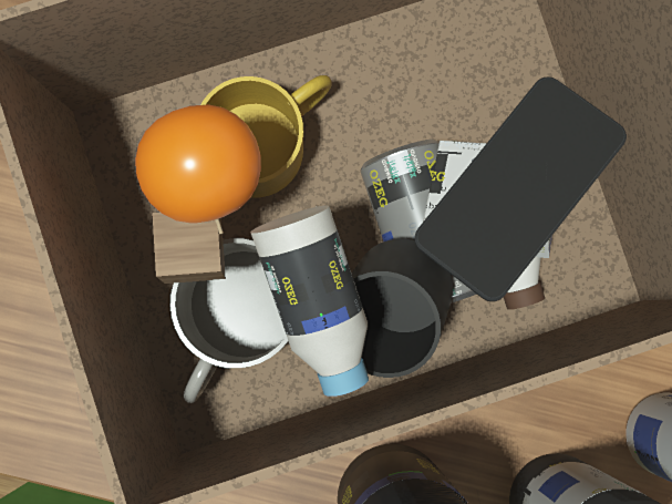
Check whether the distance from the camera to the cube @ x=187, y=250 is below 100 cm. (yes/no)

yes

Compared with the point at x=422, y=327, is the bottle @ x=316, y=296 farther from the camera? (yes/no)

no

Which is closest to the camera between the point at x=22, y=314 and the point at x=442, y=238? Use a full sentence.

Comparing the point at x=22, y=314 and the point at x=442, y=238, the smaller distance from the camera belongs to the point at x=442, y=238.

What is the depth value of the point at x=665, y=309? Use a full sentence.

The distance between the lens and the point at x=665, y=309 is 63.5 cm.

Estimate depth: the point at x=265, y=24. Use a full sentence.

Measured from the camera, the point at x=265, y=24 is 68.7 cm away.

